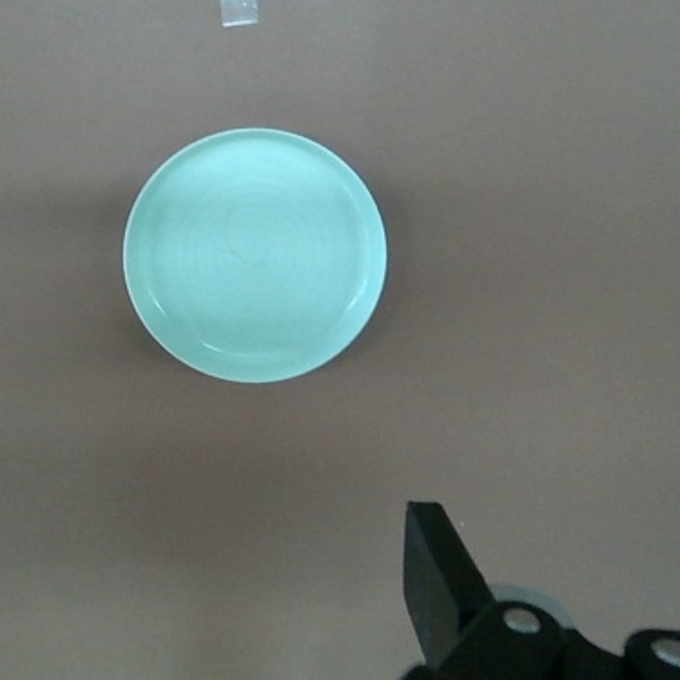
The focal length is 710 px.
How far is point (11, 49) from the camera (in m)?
0.467
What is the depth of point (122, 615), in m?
0.583
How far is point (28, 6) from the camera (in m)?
0.460
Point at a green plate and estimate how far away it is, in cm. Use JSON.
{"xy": [252, 243], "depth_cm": 50.3}
